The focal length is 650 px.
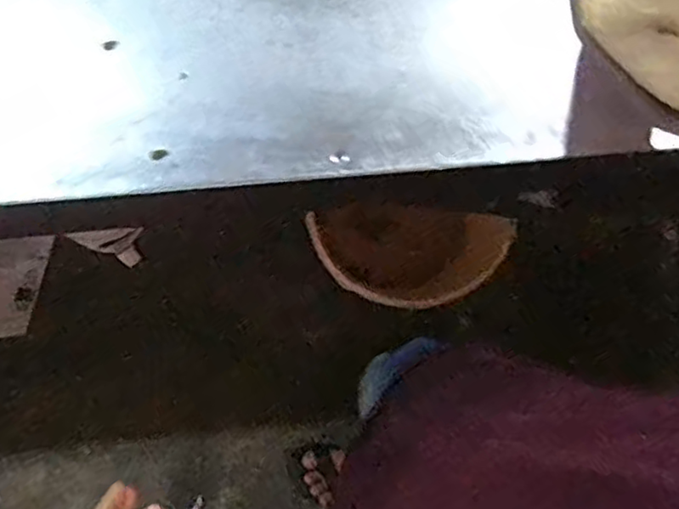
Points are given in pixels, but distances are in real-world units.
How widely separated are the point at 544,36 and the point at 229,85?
0.885ft

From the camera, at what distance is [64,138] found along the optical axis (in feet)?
1.73

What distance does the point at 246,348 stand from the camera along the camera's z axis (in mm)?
1355

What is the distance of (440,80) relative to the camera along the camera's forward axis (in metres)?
0.55

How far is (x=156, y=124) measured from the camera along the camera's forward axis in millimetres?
526

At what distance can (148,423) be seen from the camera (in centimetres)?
132.7

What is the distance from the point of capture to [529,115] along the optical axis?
545 millimetres

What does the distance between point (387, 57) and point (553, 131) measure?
0.495ft

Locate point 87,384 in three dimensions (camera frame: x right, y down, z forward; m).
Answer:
(-0.494, 0.247, 1.299)

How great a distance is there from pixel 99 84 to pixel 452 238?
26.57 inches

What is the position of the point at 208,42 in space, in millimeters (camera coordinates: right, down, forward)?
(-110, -181, 530)

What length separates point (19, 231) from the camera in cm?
117.8

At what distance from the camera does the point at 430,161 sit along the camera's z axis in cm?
53.8

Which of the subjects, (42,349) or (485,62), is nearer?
(485,62)

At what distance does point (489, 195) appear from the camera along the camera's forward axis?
3.346ft

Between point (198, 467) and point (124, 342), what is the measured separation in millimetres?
285

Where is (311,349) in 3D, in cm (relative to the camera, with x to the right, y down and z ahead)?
(-5.8, 18.5, 135.6)

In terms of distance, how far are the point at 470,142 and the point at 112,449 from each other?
1.06 metres

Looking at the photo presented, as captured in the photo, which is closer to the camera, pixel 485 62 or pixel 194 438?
pixel 485 62

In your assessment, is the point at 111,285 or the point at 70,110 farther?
the point at 111,285

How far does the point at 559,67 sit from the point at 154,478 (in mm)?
1123
